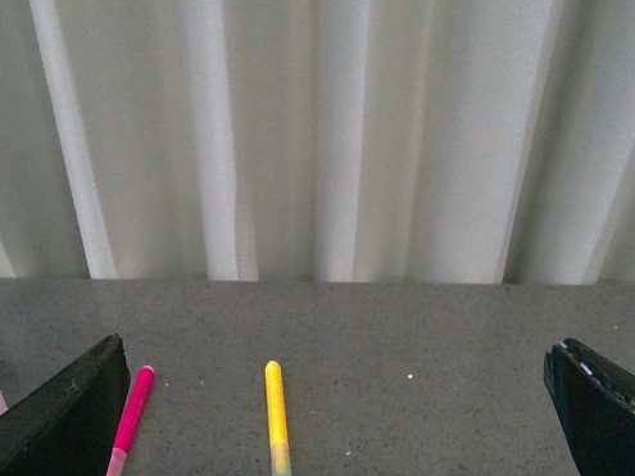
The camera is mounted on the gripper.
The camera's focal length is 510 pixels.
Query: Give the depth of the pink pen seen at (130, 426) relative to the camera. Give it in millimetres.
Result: 428 mm.
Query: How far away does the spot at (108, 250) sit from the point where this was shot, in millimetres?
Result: 618 mm.
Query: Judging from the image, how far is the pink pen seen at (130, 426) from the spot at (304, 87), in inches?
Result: 15.0 in.
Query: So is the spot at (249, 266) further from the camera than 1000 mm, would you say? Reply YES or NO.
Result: NO.
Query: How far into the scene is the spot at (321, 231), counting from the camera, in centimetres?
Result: 63.6 cm.
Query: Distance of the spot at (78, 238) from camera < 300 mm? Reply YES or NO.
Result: NO.
